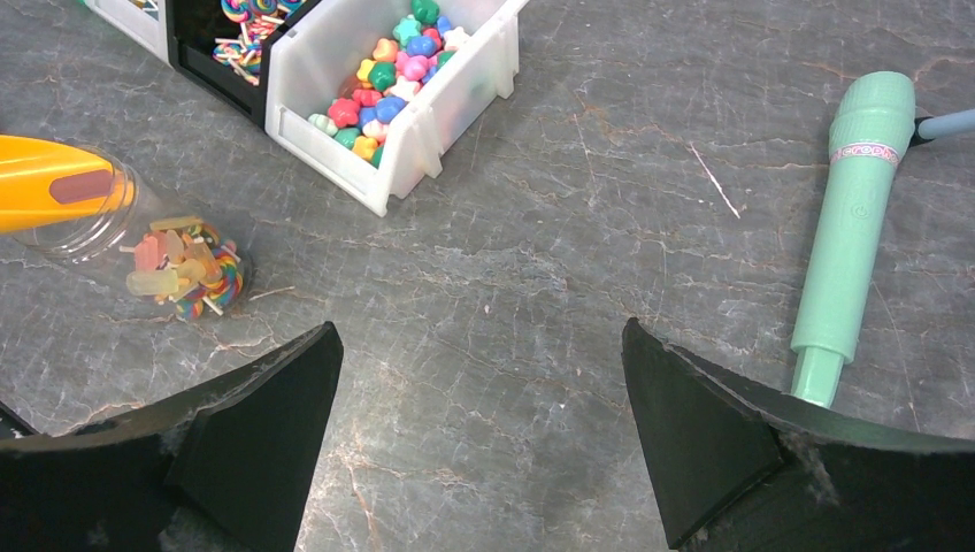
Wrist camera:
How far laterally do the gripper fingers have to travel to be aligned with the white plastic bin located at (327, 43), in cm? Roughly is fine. 11 left
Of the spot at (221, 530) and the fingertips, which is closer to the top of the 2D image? the fingertips
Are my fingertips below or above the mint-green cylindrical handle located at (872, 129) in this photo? below
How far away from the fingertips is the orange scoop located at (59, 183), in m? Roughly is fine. 0.23
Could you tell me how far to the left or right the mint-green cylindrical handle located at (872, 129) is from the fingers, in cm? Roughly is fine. 25 right
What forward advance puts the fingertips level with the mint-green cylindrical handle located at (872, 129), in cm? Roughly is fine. 19
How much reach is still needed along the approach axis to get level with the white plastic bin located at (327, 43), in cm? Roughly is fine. 28
